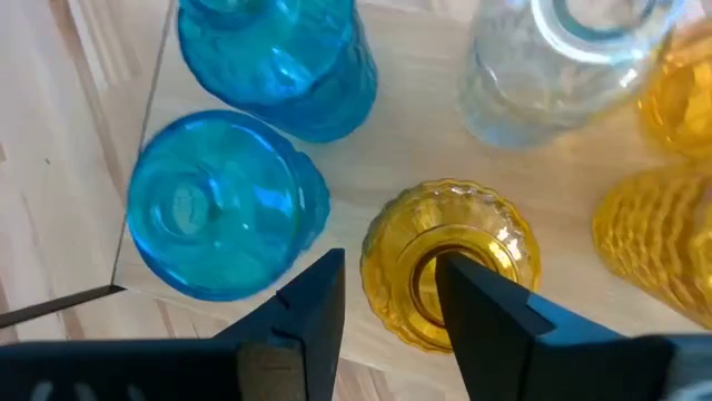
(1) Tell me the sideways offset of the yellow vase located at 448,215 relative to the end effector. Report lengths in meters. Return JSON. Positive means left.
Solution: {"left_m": -0.016}
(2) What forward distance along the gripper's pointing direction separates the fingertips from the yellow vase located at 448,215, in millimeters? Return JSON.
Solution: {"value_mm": 7}
